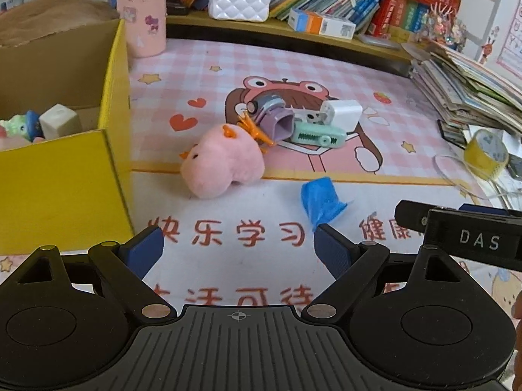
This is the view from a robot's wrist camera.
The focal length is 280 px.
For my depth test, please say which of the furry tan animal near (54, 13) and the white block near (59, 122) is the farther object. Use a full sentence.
Between the furry tan animal near (54, 13) and the white block near (59, 122), the one lying at greater depth is the furry tan animal.
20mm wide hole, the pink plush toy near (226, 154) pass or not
Nope.
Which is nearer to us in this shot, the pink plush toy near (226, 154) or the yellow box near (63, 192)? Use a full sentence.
Between the pink plush toy near (226, 154) and the yellow box near (63, 192), the one that comes first in depth is the yellow box.
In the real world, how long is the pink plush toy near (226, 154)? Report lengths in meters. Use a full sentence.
Measured end to end, the pink plush toy near (226, 154) is approximately 0.072m.
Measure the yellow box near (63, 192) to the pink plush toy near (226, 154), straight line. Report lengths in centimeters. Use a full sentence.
The segment joining the yellow box near (63, 192) and the pink plush toy near (226, 154) has a length of 13.5cm.
